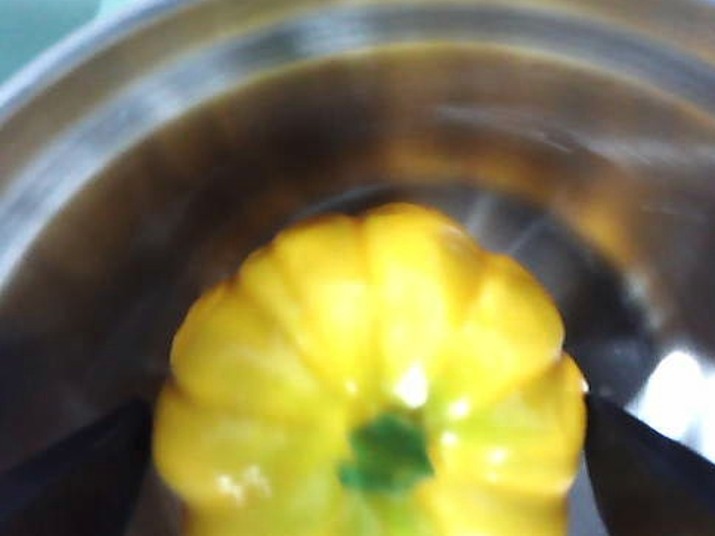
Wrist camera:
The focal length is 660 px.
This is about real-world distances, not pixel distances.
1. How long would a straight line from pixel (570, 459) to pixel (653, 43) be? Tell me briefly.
That's roughly 61 mm.
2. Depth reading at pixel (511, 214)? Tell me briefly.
The depth is 143 mm.
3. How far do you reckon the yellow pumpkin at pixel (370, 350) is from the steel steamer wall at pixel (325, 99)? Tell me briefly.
That's roughly 39 mm.
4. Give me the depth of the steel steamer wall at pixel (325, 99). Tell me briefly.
103 mm, roughly.
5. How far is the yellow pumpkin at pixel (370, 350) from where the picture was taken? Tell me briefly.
Looks like 100 mm.
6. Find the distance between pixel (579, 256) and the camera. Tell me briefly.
It's roughly 146 mm from the lens.
